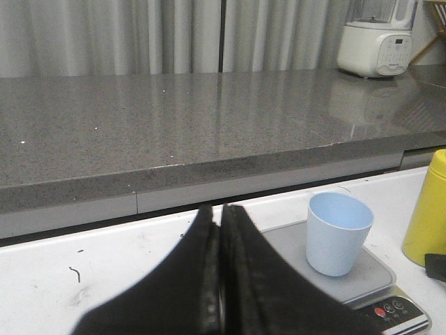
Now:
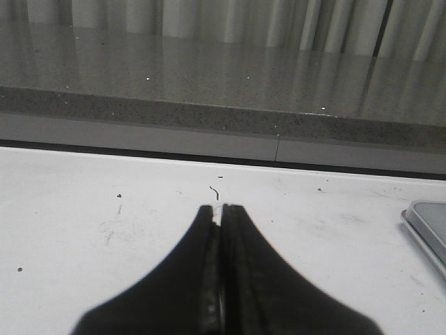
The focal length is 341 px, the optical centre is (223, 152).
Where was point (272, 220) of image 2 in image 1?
hidden
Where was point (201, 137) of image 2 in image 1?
[51, 213]
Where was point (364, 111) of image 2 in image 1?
[208, 150]
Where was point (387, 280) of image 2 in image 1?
hidden
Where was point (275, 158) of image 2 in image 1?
[137, 211]
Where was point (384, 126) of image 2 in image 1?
[226, 163]
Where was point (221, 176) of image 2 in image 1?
[81, 250]
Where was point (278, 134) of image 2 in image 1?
[133, 191]
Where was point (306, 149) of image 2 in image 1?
[164, 196]
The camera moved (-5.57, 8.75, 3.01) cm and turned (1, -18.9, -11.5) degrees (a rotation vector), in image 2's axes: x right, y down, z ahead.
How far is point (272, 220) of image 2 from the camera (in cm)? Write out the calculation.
In image 1: hidden, so can't triangulate
Depth by eye ≈ 42.6 cm
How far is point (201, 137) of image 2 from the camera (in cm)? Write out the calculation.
In image 1: (51, 213)
Lens distortion: small
Corrected for the turn = (51, 213) rotated by (-1, 18.9, 11.5) degrees = (167, 191)
Disparity in y = 191 - 137 = 54 px
Pixels from centre = 191 - 152 = 39 px
Depth = (focal length · move down - pixels from centre · move ahead) / disparity = (341 · 8.75 - 39 · 3.01) / 54 = (2983.75 - 117.39) / 54 = 2866.36 / 54 = 53.1 cm
